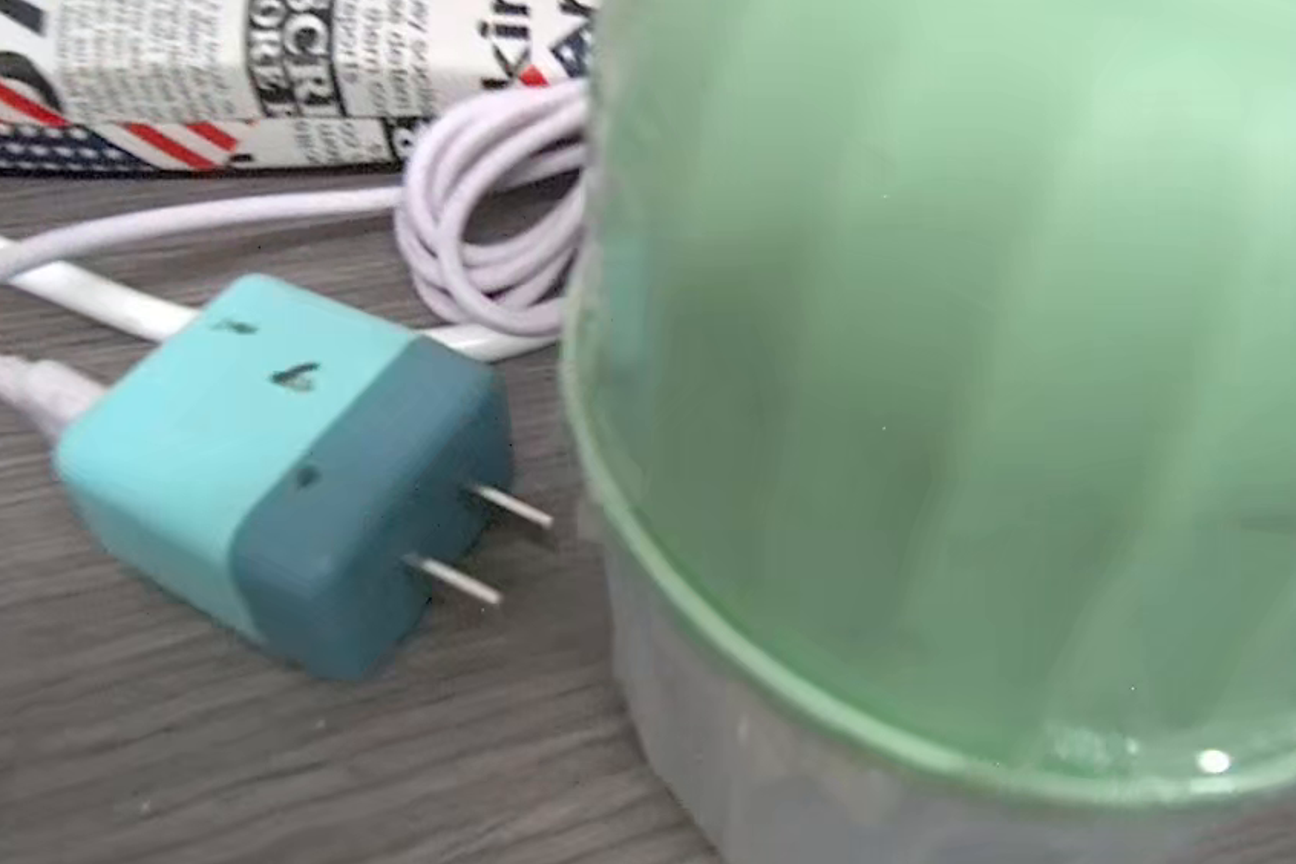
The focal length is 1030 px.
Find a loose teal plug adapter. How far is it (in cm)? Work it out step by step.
Position in the image: (290, 471)
Opposite edges: (148, 357), (447, 565)
Apparent span = sqrt((447 - 148)^2 + (565 - 357)^2) = 364 px
Actual span ≈ 4.6 cm
Distance = focal length * actual span / apparent span = 1030 * 4.6 / 364 = 13.0 cm
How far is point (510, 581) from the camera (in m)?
0.15
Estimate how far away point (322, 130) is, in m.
0.19
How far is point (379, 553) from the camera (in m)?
0.13
